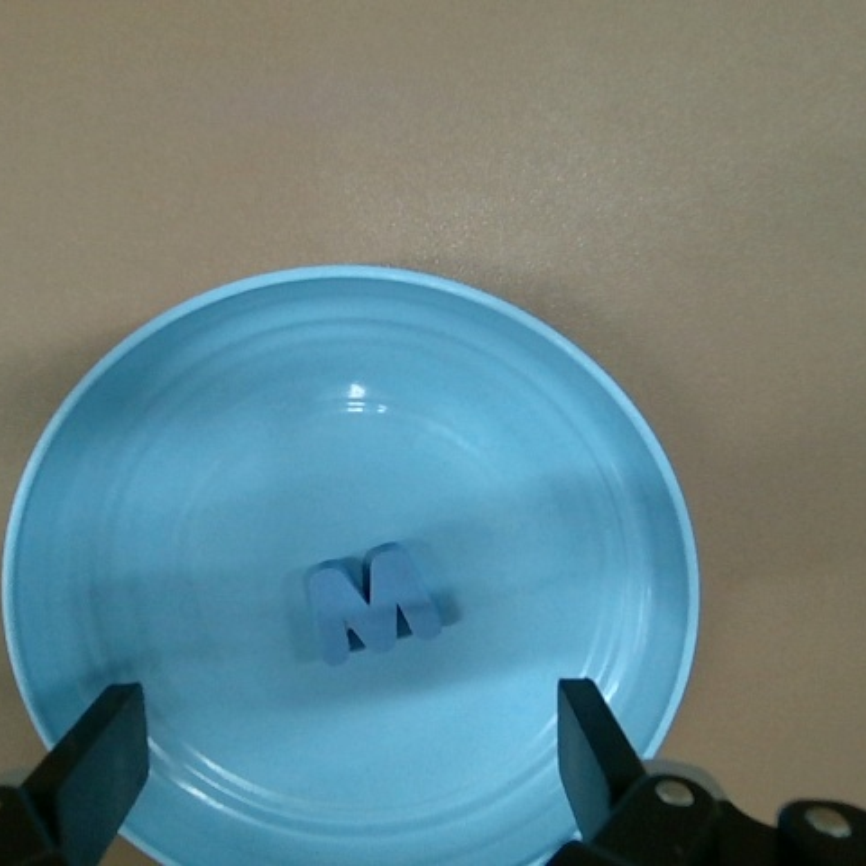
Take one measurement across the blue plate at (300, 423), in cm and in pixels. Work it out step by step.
Actual span ~ 19.1 cm
Edge pixels: (4, 565), (695, 565)
Span in the image = 695 - 4 = 691 px
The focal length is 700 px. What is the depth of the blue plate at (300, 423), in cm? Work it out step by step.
Distance = focal length * actual span / span in the image = 700 * 19.1 / 691 = 19.3 cm
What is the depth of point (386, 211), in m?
0.201
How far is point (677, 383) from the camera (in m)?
0.209
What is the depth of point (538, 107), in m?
0.196
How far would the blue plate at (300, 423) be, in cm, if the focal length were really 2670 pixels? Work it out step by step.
Distance = focal length * actual span / span in the image = 2670 * 19.1 / 691 = 73.8 cm
